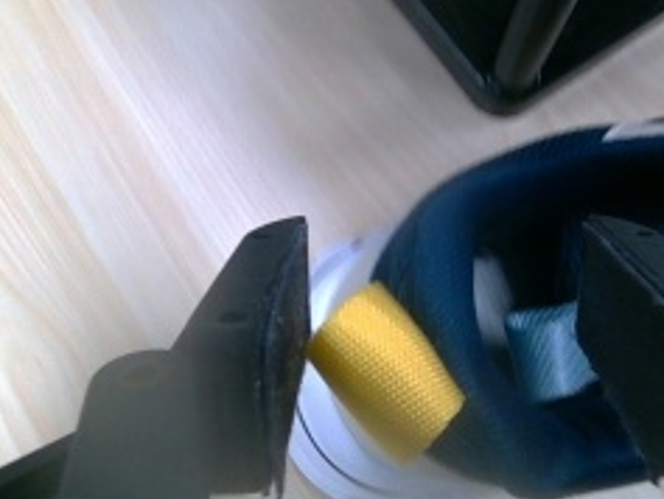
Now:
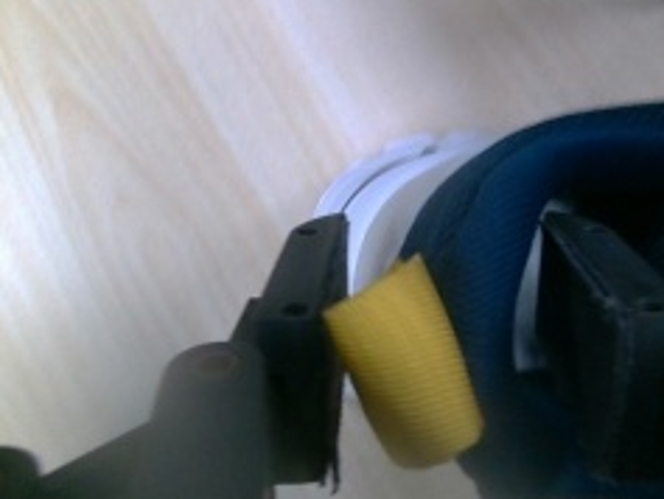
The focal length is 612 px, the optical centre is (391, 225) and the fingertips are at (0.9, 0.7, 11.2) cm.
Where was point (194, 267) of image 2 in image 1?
[64, 385]
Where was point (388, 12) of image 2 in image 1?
[252, 137]
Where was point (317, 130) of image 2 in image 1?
[187, 241]
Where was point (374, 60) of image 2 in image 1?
[240, 177]
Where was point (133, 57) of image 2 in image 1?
[13, 185]
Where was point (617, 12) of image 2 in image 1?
[452, 131]
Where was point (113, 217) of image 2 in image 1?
out of view
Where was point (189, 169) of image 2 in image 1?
[60, 286]
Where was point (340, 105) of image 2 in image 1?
[209, 218]
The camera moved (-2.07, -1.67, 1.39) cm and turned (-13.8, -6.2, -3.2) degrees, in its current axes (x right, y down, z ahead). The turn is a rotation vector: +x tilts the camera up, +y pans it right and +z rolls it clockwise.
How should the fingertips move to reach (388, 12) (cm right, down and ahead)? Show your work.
Same point in image 1: (252, 137)
Lens distortion: small
Corrected for the turn = (252, 137) rotated by (13.8, 6.2, 3.2) degrees = (323, -25)
Shift in x = 323 − 388 = -65 px
Pixels from centre = 323 − 391 = -68 px
Depth = (focal length × move right − pixels from centre × move ahead) ÷ shift = (612 × (-2.07) − (-68) × 1.39) ÷ (-65) = (-1266.84 − (-94.52)) ÷ (-65) = -1172.32 ÷ (-65) = 18.0 cm
Right of the camera = (x − centre x) × depth ÷ focal length = (388 − 391) × 18.0 ÷ 612 = -0.1 cm
Down from the camera = (y − centre y) × depth ÷ focal length = (12 − 225) × 18.0 ÷ 612 = -6.3 cm
From the fingertips = (right, down, depth) − fingertips = (-0.1, -6.3, 18.0) − (0.9, 0.7, 11.2) = (-1.0, -7.0, 6.8) cm
Between the fingers? no
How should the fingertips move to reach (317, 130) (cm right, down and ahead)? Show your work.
Same point in image 1: (187, 241)
Lens distortion: small
Corrected for the turn = (187, 241) rotated by (13.8, 6.2, 3.2) degrees = (258, 84)
Shift in x = 258 − 317 = -59 px
Pixels from centre = 258 − 391 = -133 px
Depth = (focal length × move right − pixels from centre × move ahead) ÷ shift = (612 × (-2.07) − (-133) × 1.39) ÷ (-59) = (-1266.84 − (-184.87)) ÷ (-59) = -1081.97 ÷ (-59) = 18.3 cm
Right of the camera = (x − centre x) × depth ÷ focal length = (317 − 391) × 18.3 ÷ 612 = -2.2 cm
Down from the camera = (y − centre y) × depth ÷ focal length = (130 − 225) × 18.3 ÷ 612 = -2.8 cm
From the fingertips = (right, down, depth) − fingertips = (-2.2, -2.8, 18.3) − (0.9, 0.7, 11.2) = (-3.1, -3.5, 7.1) cm
Between the fingers? no
